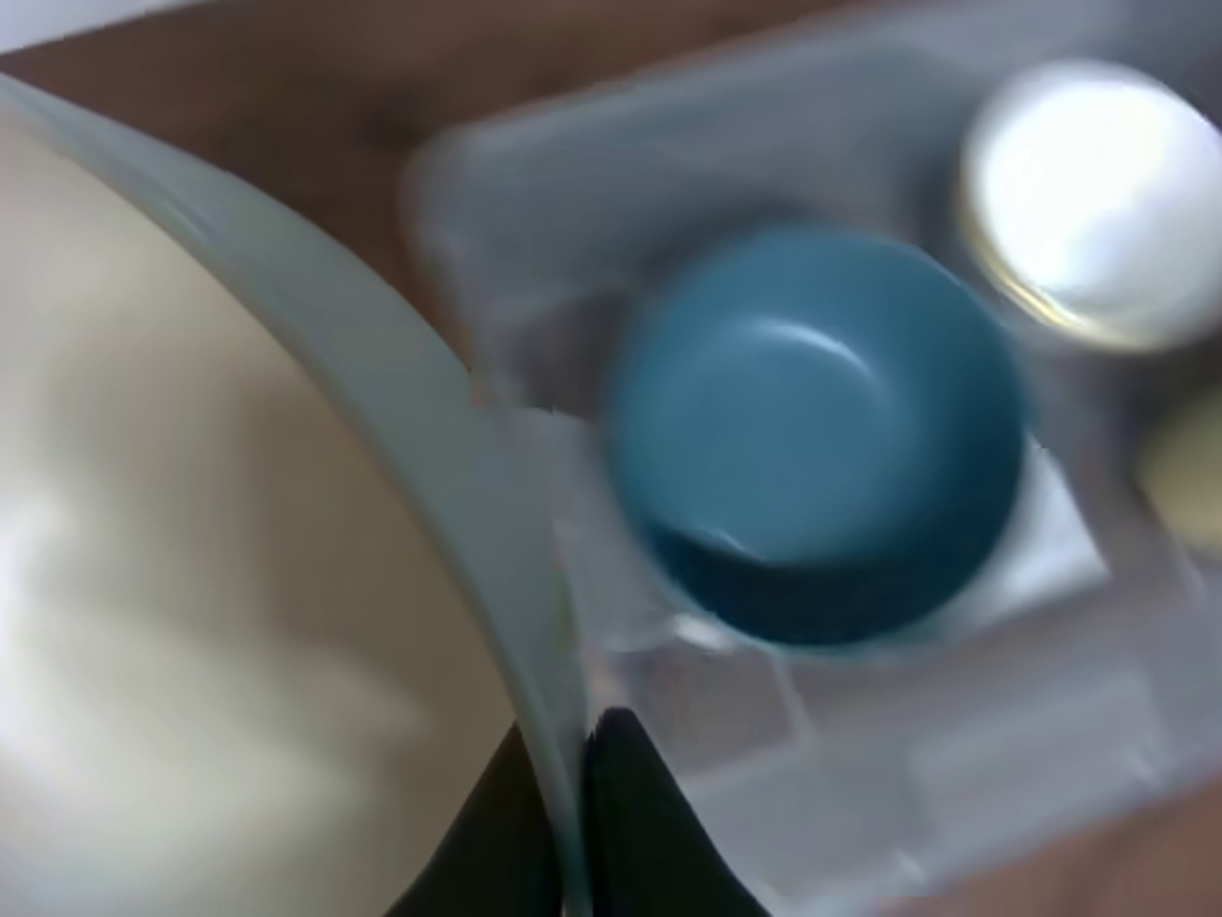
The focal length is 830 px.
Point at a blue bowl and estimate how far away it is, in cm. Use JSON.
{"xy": [815, 424], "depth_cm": 38.9}
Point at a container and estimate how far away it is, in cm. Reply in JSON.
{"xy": [1144, 666], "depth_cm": 39.0}
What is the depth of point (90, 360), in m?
0.132
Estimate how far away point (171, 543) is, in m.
0.141
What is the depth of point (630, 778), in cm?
7.2
